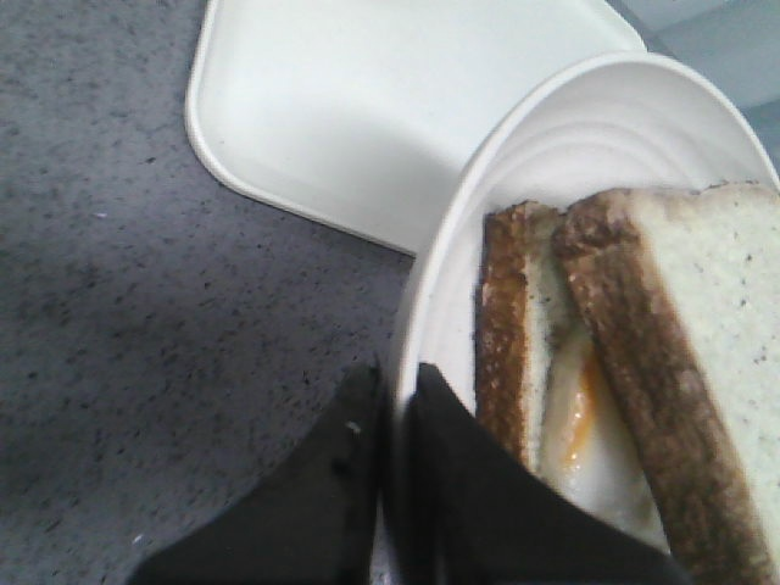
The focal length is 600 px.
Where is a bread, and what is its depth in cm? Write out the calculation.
Position in the image: (673, 271)
Edge pixels: (666, 190), (666, 531)
Size in the image = 531 - 190 = 341 px
Real size ≈ 9.1 cm
Depth = focal length * real size / size in the image = 600 * 9.1 / 341 = 16.0 cm
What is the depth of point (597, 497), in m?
0.166
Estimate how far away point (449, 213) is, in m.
0.119
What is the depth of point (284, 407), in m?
0.248
